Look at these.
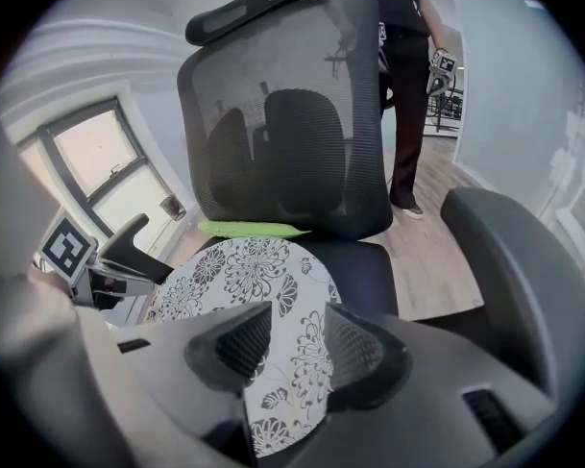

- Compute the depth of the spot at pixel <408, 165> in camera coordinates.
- around 63.2 centimetres
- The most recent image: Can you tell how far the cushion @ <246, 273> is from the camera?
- around 28.3 centimetres
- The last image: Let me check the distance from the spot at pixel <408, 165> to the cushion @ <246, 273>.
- around 93.8 centimetres
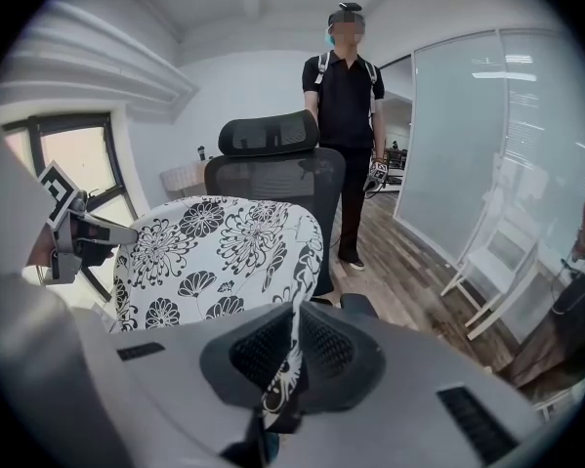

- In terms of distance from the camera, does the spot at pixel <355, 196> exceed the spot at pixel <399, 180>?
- no
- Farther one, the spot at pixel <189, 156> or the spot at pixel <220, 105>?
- the spot at pixel <189, 156>
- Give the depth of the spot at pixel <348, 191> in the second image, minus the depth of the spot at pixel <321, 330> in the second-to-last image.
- 73.6 centimetres
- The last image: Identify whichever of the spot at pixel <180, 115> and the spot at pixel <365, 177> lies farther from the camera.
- the spot at pixel <180, 115>
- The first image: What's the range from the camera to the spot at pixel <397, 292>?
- around 53.6 centimetres
